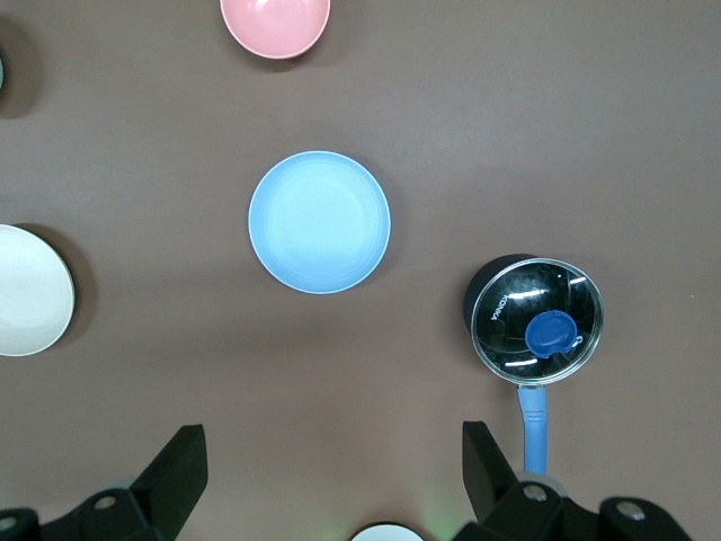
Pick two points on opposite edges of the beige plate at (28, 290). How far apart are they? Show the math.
Real size ≈ 16.8 cm
Opposite edges: (37, 237), (37, 353)
Apparent size = 353 − 237 = 116 px
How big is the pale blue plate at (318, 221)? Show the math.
Real size ≈ 20.0 cm
Opposite edges: (319, 151), (319, 293)
Apparent size = 293 − 151 = 142 px
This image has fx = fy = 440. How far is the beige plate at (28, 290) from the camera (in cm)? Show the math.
Distance from the camera = focal length × real size / apparent size = 440 × 16.8 / 116 = 63.7 cm
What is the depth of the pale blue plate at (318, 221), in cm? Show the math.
Distance from the camera = focal length × real size / apparent size = 440 × 20.0 / 142 = 62.0 cm
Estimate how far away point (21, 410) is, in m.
0.687
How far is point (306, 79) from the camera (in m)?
0.593
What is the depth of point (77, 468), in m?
0.703
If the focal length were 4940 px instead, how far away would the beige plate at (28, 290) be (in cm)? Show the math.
Distance from the camera = focal length × real size / apparent size = 4940 × 16.8 / 116 = 715.4 cm
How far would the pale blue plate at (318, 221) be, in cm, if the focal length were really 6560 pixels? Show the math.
Distance from the camera = focal length × real size / apparent size = 6560 × 20.0 / 142 = 923.9 cm
